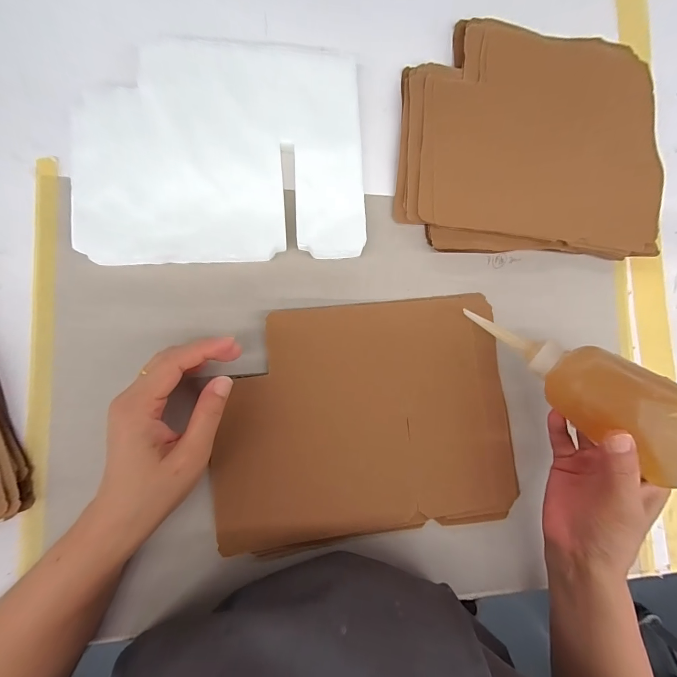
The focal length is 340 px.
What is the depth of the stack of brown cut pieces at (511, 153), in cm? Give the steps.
Edges: (397, 170), (663, 168)
Physical size ≈ 25.9 cm
Size in pixels = √((663 - 397)² + (170 - 168)²) = 266 px
Depth = focal length · physical size / size in pixels = 340 · 25.9 / 266 = 33.1 cm
